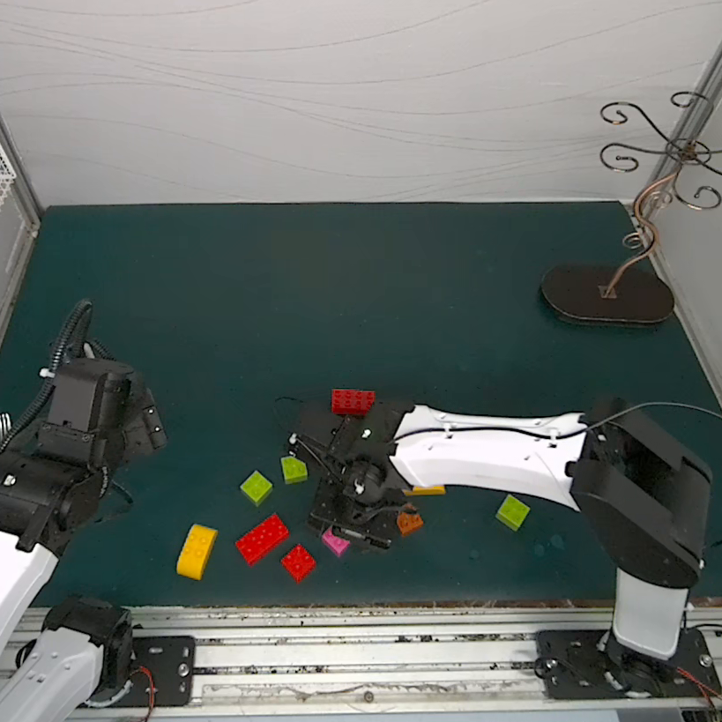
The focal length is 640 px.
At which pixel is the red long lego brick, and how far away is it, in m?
(258, 544), 0.826 m
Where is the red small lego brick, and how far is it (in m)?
(299, 562), 0.813 m
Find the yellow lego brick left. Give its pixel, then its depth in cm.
(200, 540), 83.2 cm
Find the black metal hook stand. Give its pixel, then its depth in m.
(584, 292), 1.100 m
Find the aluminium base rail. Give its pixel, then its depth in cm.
(274, 659), 76.6 cm
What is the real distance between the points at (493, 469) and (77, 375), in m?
0.363
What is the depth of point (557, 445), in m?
0.509
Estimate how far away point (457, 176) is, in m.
1.224
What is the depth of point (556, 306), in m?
1.081
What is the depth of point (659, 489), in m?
0.499
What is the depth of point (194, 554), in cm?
82.2
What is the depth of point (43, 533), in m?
0.477
